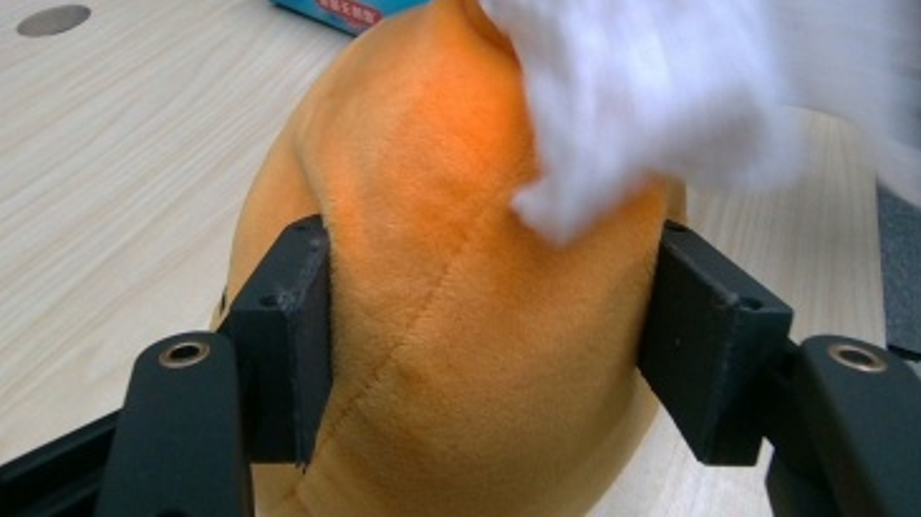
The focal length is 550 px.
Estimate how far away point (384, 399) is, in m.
0.083
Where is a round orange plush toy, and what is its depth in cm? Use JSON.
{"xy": [488, 417], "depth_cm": 8.1}
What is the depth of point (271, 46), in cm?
35.0
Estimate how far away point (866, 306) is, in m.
0.199
